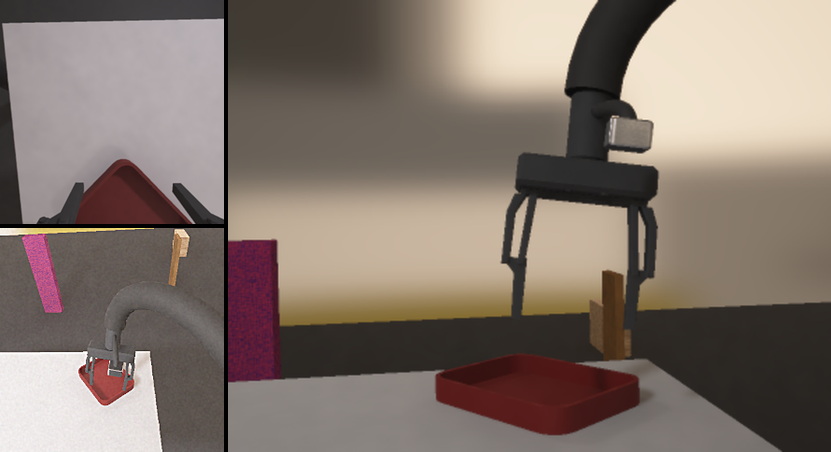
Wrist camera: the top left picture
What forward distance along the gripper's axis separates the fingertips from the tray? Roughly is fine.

8 centimetres ahead.

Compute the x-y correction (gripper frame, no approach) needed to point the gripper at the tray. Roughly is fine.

That's 2 centimetres to the right and 10 centimetres down.

